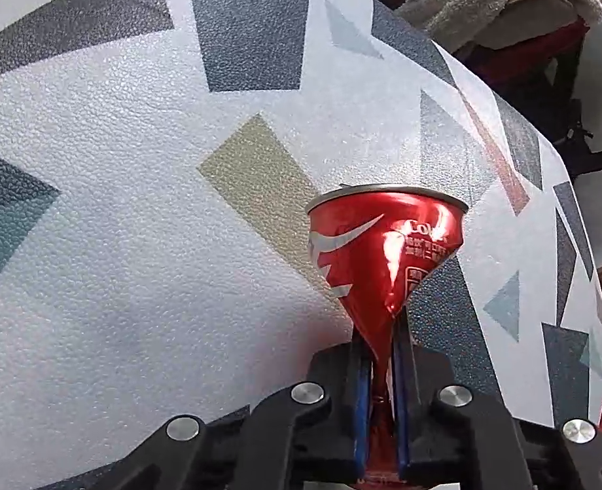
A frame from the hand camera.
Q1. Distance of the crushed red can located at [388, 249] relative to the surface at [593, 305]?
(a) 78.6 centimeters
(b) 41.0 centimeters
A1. b

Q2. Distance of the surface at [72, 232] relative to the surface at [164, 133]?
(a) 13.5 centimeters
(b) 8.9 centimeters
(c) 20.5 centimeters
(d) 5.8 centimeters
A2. d

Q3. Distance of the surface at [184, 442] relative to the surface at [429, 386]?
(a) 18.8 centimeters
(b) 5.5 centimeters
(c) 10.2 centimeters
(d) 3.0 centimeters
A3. b

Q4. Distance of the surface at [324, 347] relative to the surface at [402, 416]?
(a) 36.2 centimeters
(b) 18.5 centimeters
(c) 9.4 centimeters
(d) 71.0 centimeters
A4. c

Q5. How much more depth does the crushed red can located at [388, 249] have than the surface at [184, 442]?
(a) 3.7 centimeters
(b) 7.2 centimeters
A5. a

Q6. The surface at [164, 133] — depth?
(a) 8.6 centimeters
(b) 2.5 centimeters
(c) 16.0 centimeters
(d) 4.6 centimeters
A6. c

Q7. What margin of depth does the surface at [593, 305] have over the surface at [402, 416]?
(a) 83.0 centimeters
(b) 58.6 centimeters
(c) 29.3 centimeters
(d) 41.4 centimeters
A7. c

